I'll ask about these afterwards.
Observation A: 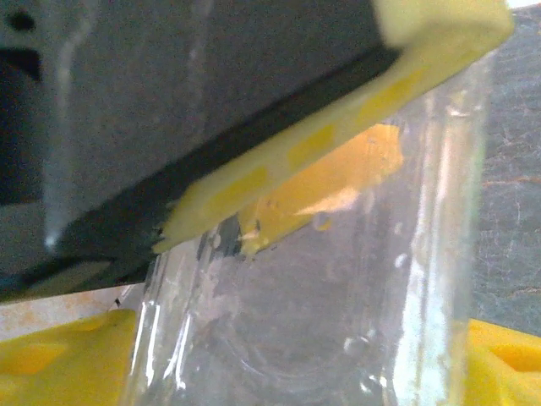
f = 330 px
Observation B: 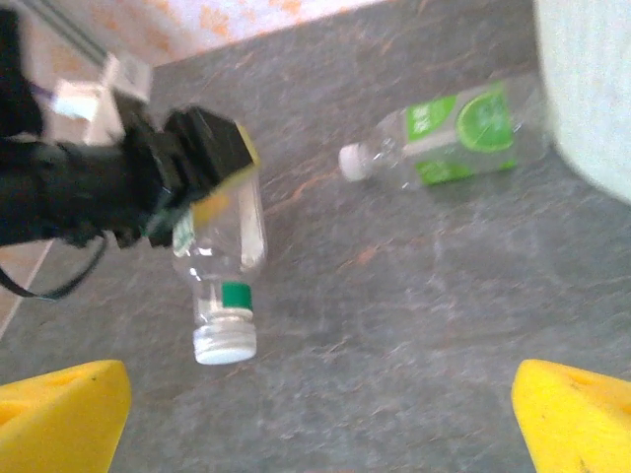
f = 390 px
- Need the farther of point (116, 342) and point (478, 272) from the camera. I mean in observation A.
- Point (478, 272).
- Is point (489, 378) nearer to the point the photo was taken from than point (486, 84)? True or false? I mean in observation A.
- True.
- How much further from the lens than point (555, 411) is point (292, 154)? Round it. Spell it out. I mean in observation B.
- Fourteen inches.
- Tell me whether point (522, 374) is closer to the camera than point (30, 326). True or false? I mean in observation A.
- True.
